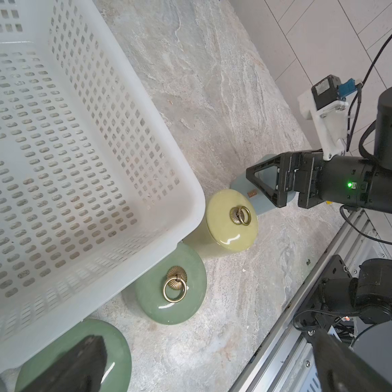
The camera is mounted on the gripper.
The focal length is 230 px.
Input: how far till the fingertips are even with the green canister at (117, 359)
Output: Something like 5 cm.
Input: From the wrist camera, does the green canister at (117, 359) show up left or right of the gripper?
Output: Left, that's it.
